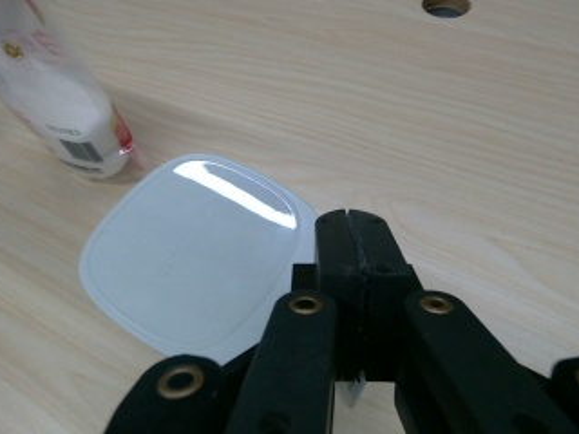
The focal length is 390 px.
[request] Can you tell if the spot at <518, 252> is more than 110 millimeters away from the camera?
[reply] Yep
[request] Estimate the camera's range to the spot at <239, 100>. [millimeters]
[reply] The spot at <239, 100> sits about 356 millimeters away.
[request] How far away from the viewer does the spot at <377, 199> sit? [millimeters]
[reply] Its depth is about 282 millimeters.
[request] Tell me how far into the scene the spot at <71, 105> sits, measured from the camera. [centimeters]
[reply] Roughly 25.5 centimeters.
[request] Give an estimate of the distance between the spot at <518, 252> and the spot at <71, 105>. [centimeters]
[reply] The distance is about 30.1 centimeters.
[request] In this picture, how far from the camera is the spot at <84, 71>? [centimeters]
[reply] It's about 25.5 centimeters away.
